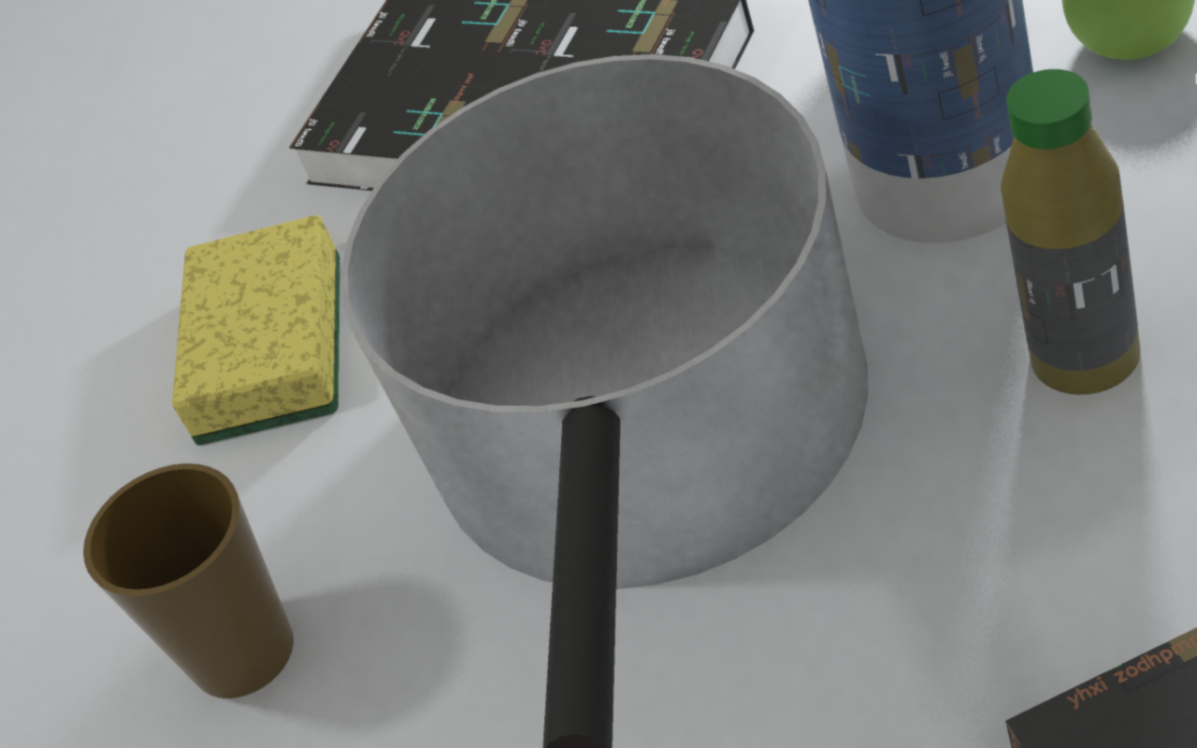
Q1. What's the camera depth reading for the pot near (603, 293)?
A1. approx. 99.9 centimeters

Q2. Give me the depth of the cup near (210, 604).
A2. approx. 84.9 centimeters

Q3. How far away from the viewer does the bottle near (1068, 237) sit?
A3. approx. 82.7 centimeters

